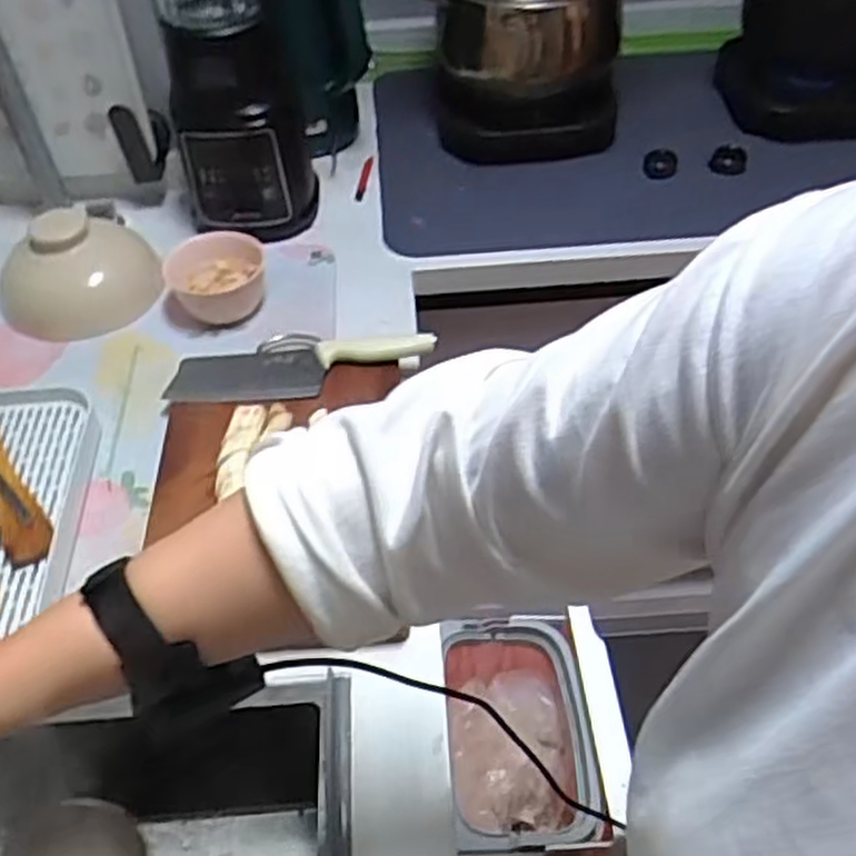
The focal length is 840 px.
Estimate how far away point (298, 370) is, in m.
0.879
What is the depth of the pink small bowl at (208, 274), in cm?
99.2
